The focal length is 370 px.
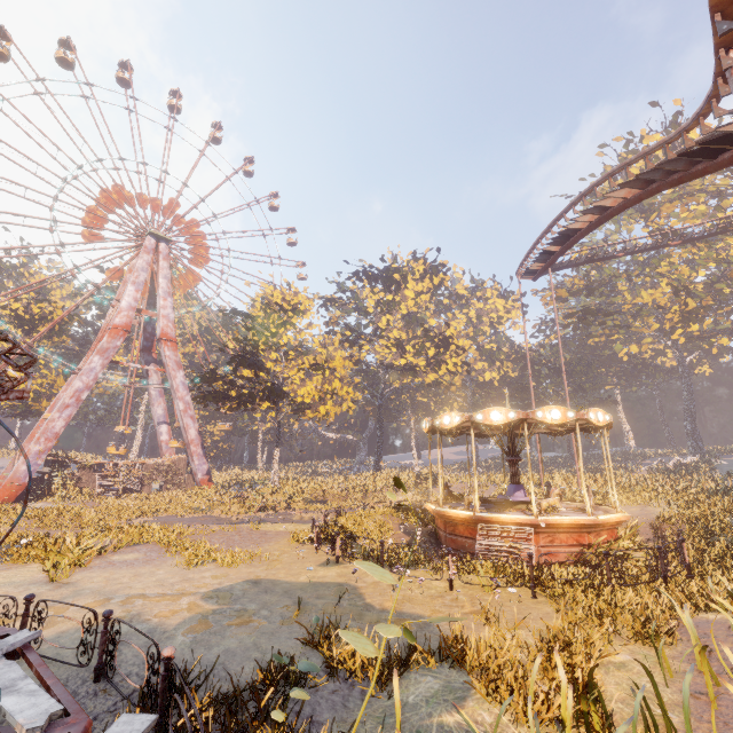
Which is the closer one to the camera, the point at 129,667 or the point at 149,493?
the point at 129,667

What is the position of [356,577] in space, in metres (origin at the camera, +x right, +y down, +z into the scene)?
(-0.28, 6.00, 10.41)

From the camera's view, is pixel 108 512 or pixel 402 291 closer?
pixel 108 512

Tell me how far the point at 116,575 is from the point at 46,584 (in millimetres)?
1545

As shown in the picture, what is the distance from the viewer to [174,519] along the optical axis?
24188 millimetres

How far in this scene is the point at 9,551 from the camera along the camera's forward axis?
12.9 metres

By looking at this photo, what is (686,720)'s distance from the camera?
3.92 metres

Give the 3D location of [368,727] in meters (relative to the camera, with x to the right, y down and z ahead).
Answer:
(0.02, 4.61, 4.68)

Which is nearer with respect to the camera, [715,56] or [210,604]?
[715,56]

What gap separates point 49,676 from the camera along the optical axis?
13.6 ft

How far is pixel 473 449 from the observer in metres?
13.9

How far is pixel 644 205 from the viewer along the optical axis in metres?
45.1

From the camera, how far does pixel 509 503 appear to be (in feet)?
51.9

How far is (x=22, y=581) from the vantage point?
983 centimetres

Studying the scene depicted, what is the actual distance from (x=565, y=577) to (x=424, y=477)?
87.4ft

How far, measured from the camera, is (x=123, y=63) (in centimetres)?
4266

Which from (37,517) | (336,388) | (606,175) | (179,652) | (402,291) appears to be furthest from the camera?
(402,291)

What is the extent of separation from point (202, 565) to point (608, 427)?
15.7 meters

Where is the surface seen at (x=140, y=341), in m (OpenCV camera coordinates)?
(-23.43, -2.55, 37.97)

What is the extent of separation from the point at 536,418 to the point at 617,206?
8.13m

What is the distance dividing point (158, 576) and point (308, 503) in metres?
20.9

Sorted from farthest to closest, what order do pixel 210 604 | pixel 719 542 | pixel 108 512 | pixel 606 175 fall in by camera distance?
1. pixel 108 512
2. pixel 719 542
3. pixel 606 175
4. pixel 210 604

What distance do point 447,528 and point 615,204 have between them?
45.0 ft
